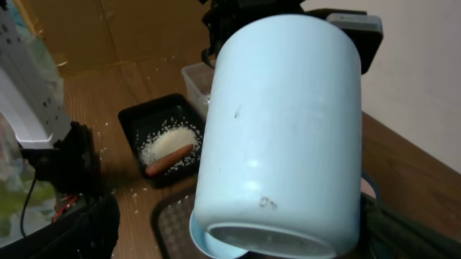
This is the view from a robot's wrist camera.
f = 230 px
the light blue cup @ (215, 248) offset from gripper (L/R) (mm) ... 25 to the left
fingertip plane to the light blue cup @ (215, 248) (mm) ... 208
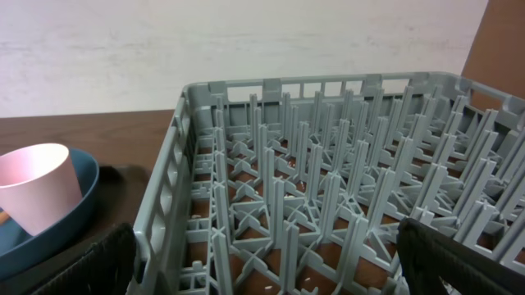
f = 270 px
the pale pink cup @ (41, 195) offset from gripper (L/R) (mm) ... 214 to the left
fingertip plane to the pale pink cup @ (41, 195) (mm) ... 140
